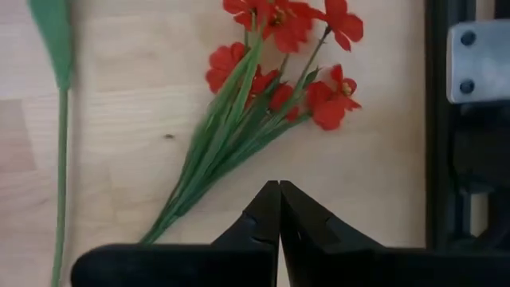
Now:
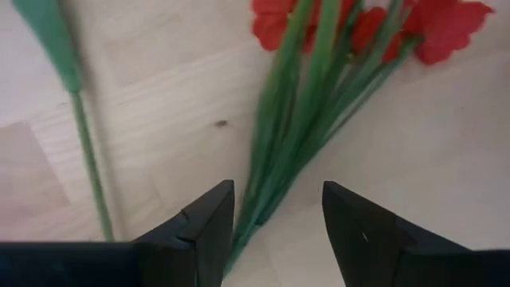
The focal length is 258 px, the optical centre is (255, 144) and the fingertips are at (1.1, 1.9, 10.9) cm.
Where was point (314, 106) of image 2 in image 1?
[233, 140]
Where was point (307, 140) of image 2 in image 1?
[224, 163]
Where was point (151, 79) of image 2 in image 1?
[123, 92]
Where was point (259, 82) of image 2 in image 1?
[202, 114]
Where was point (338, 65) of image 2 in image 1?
[258, 117]
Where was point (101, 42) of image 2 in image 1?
[92, 56]
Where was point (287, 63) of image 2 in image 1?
[221, 106]
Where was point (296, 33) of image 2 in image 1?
[230, 89]
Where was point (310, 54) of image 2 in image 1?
[234, 104]
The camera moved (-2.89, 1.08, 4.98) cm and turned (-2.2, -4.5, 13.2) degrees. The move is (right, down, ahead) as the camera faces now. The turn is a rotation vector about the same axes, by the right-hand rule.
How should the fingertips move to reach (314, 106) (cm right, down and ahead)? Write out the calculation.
Match in image 1: (233, 140)
Lens distortion: small
Without the rotation = (233, 140) rotated by (2.2, 4.5, -13.2) degrees = (252, 133)
Disparity in x = 252 - 314 = -62 px
Pixels from centre = 252 - 255 = -3 px
Depth = (focal length * move right - pixels from centre * move ahead) / disparity = (258 * (-2.89) - (-3) * 4.98) / (-62) = (-745.62 - (-14.94)) / (-62) = -730.68 / (-62) = 11.8 cm
Right of the camera = (x - centre x) * depth / focal length = (314 - 255) * 11.8 / 258 = 2.7 cm
Down from the camera = (y - centre y) * depth / focal length = (106 - 144) * 11.8 / 258 = -1.7 cm
Offset = (right, down, depth) - fingertips = (2.7, -1.7, 11.8) - (1.1, 1.9, 10.9) = (1.6, -3.6, 0.9) cm
If I closed now, would that point be between the fingertips? no
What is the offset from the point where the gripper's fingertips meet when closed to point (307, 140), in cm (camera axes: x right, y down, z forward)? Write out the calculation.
Match in image 1: (224, 163)
Lens distortion: small
Without the rotation = (224, 163) rotated by (2.2, 4.5, -13.2) degrees = (248, 157)
Disparity in x = 248 - 307 = -59 px
Pixels from centre = 248 - 255 = -7 px
Depth = (focal length * move right - pixels from centre * move ahead) / disparity = (258 * (-2.89) - (-7) * 4.98) / (-59) = (-745.62 - (-34.86)) / (-59) = -710.76 / (-59) = 12.0 cm
Right of the camera = (x - centre x) * depth / focal length = (307 - 255) * 12.0 / 258 = 2.4 cm
Down from the camera = (y - centre y) * depth / focal length = (140 - 144) * 12.0 / 258 = -0.2 cm
Offset = (right, down, depth) - fingertips = (2.4, -0.2, 12.0) - (1.1, 1.9, 10.9) = (1.3, -2.1, 1.1) cm
If I closed now, would that point be between the fingertips? no
